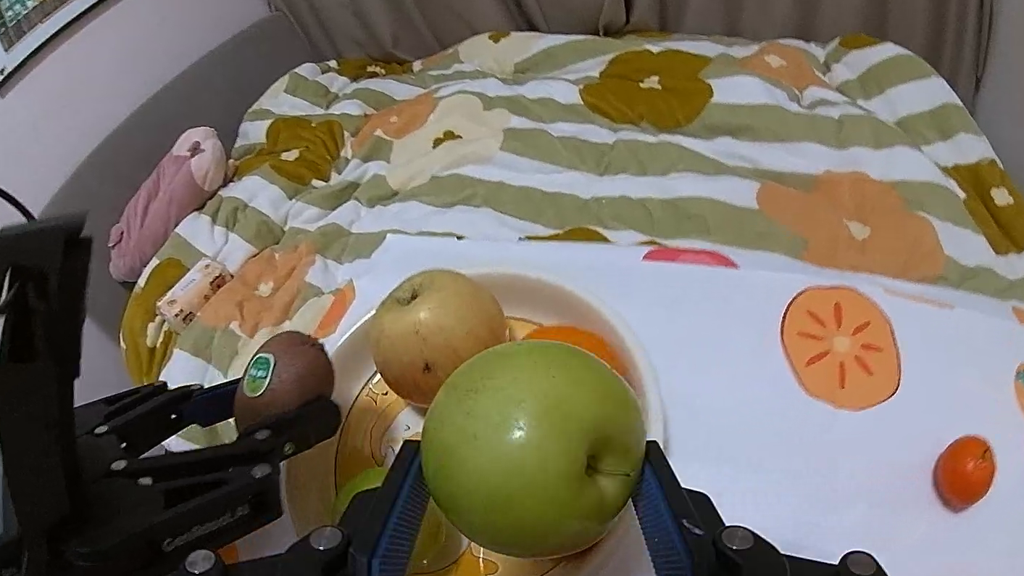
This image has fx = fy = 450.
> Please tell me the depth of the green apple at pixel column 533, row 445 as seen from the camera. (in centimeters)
8.6
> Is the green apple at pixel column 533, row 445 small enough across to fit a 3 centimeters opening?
no
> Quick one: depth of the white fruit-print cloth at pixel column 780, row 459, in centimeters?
18.5
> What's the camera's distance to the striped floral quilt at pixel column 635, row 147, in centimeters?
63.8
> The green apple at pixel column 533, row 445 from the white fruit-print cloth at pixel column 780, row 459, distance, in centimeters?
16.2
